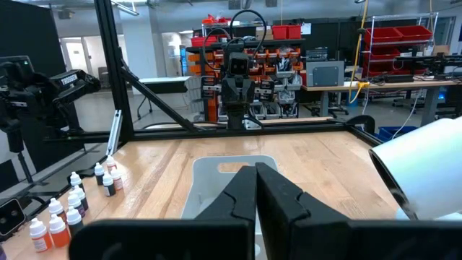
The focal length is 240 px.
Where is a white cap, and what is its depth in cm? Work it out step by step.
Pixel: (74, 217)
Edges: (72, 206), (74, 224)
Apparent span = √((74 - 72)² + (224 - 206)²) = 18 px
Real span ≈ 2.6 cm
Distance = focal length · real span / apparent span = 240 · 2.6 / 18 = 34.7 cm
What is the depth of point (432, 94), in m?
2.555
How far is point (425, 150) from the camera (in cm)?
26.9
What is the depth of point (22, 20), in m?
2.151
